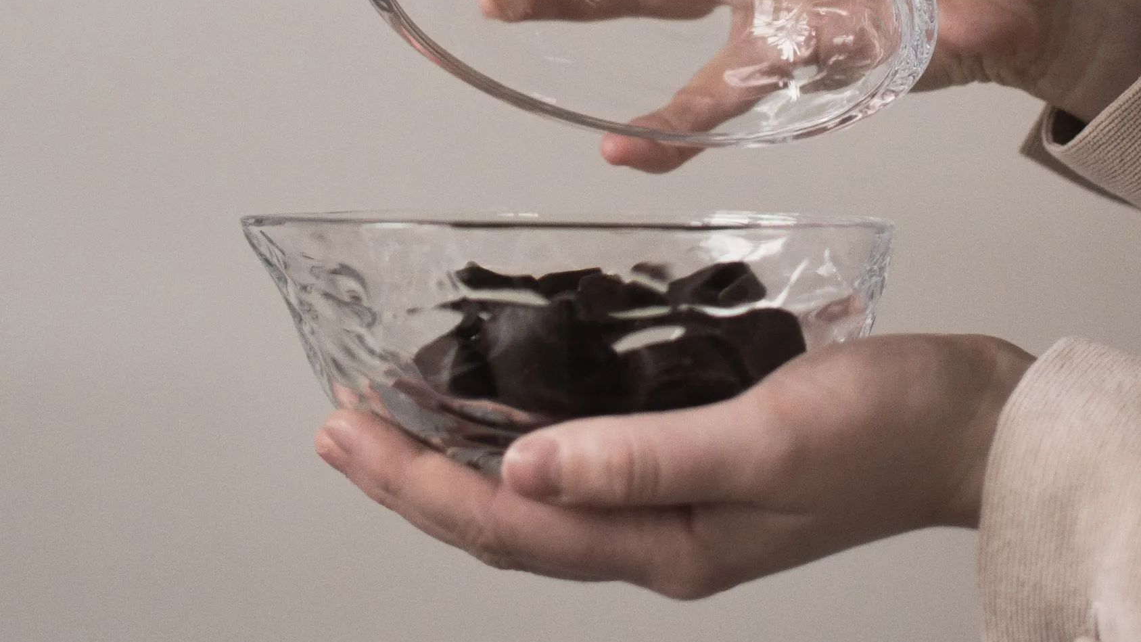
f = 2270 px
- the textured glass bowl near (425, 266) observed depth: 55.9 centimetres.
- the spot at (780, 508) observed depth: 54.6 centimetres.
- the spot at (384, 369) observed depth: 56.8 centimetres.
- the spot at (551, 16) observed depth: 63.4 centimetres.
